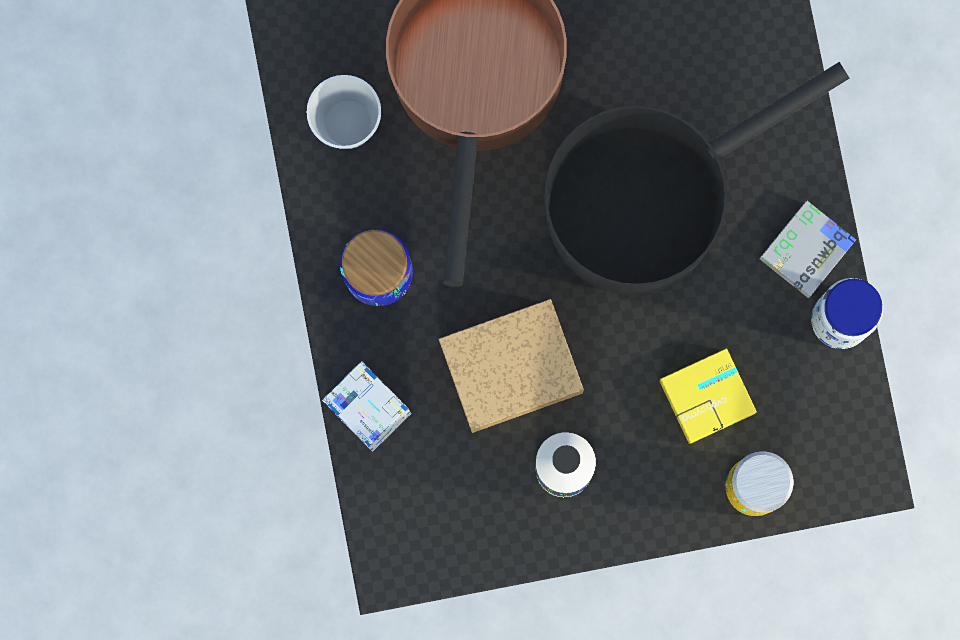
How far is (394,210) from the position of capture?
3376 millimetres

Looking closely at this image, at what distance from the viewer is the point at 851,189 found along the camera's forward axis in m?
4.270

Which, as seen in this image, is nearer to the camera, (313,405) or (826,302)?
(826,302)

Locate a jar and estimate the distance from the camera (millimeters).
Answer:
(376, 267), 3270 millimeters

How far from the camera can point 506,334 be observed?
330.4 cm

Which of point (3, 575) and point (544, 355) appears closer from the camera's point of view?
point (544, 355)

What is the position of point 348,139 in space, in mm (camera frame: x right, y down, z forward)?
(-149, -205, 3381)

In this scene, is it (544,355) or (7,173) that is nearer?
(544,355)

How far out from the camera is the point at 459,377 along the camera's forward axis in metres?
3.300

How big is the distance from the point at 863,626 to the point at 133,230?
1186 millimetres

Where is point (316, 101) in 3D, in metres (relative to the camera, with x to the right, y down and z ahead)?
(-0.183, -0.245, 3.329)

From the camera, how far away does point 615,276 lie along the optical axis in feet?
11.023

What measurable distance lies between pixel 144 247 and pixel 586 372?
3.660ft

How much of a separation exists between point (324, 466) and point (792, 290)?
1.081 m

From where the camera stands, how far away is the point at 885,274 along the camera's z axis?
4.257 meters

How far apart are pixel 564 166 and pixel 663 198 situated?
0.118m

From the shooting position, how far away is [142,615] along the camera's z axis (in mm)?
4225

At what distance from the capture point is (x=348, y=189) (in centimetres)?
337.9
